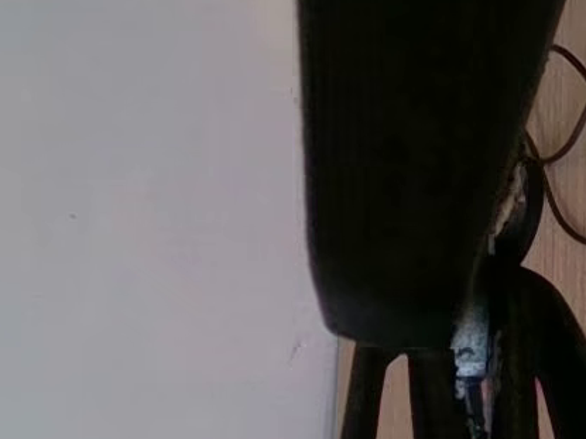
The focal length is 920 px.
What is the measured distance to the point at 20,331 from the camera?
0.484 metres

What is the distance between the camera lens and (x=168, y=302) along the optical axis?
1.752 feet

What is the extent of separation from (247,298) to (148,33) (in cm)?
16.4

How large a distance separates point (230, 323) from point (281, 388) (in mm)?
52

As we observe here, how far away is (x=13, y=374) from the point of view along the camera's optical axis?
0.476 metres

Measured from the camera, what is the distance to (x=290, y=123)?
609 millimetres

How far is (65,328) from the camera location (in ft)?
1.628

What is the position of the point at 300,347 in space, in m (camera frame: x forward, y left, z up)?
(0.578, -0.005, -0.081)

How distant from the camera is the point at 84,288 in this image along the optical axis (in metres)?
0.507

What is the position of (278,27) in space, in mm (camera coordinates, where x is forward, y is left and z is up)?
(617, 7, 121)

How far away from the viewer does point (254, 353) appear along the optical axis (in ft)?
1.834

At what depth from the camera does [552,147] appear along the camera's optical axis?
49.6 cm

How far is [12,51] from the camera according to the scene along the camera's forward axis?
1.684ft

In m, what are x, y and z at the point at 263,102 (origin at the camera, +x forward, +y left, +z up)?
(0.599, 0.017, 0.072)
